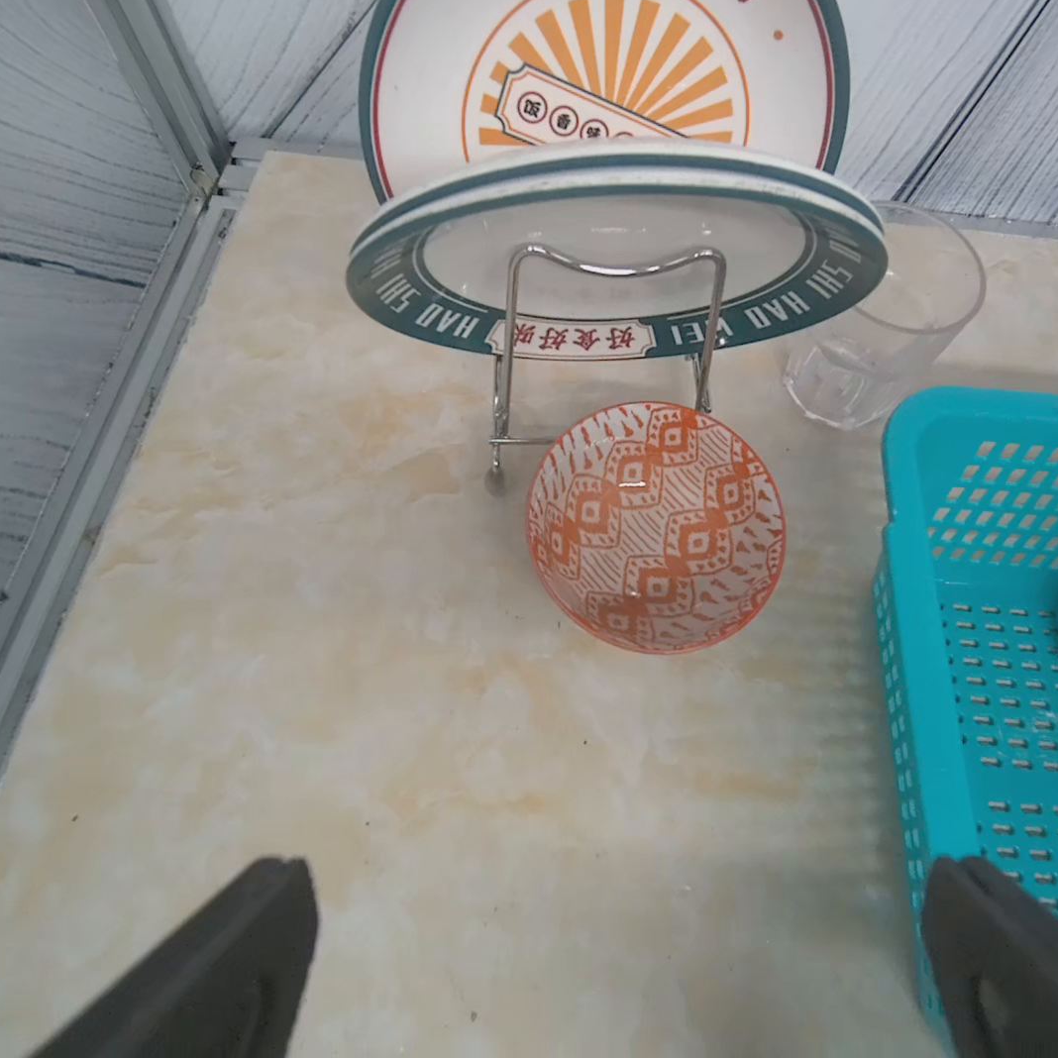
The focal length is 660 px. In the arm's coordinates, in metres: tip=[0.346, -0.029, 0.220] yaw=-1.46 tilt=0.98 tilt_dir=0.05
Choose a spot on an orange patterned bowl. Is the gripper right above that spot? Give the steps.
Orange patterned bowl: at (652, 519)
Going straight down, the gripper lands at: (558, 887)
Error right in the image: about 0.043 m
Error up in the image: about 0.154 m
Image right, in the arm's axes = (cos(yaw), sin(yaw)) = (cos(-1.46), sin(-1.46)) = (0.111, -0.994)
Image up, in the arm's axes = (-sin(yaw), cos(yaw)) = (0.994, 0.111)
Move = error right * image right + error up * image up = 0.043 * (0.111, -0.994) + 0.154 * (0.994, 0.111) = (0.158, -0.026) m
New position = tip + move = (0.346, -0.029) + (0.158, -0.026) = (0.504, -0.055) m
Distance to move = sqrt(0.158^2 + (-0.026)^2) = 0.160 m
Lined up (within 0.02 m)? 0.160 >= 0.02, so no
